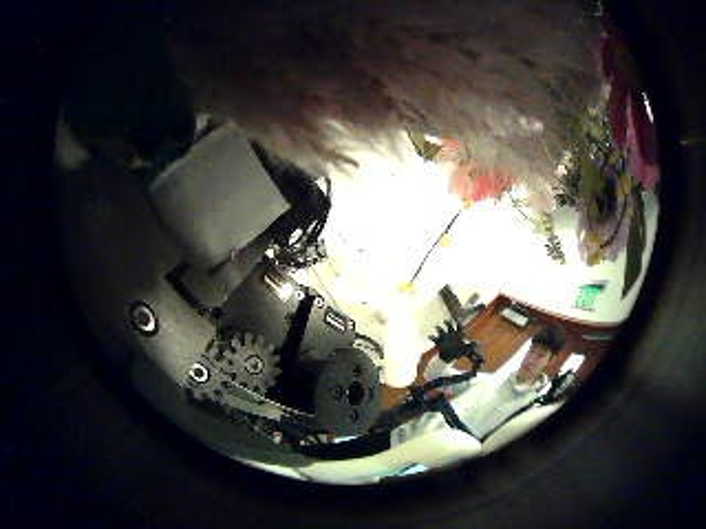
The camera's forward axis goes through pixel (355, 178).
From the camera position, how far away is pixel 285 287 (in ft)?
0.839

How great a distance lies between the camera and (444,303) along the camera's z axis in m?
1.079
